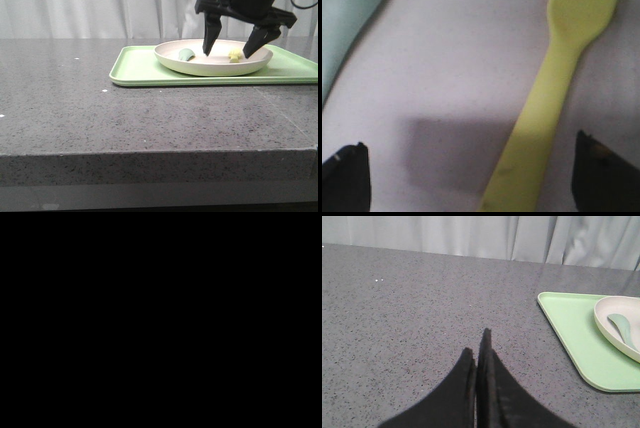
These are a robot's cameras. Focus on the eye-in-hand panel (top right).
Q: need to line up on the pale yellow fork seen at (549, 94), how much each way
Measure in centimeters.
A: Right 3.2 cm / up 1.3 cm.
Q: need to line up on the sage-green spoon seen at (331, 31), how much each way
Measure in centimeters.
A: Left 5.9 cm / up 3.5 cm.
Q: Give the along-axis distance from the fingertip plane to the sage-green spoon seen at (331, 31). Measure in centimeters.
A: 4.7 cm.
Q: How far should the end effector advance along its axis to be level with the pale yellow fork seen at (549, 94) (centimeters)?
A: 3.0 cm.
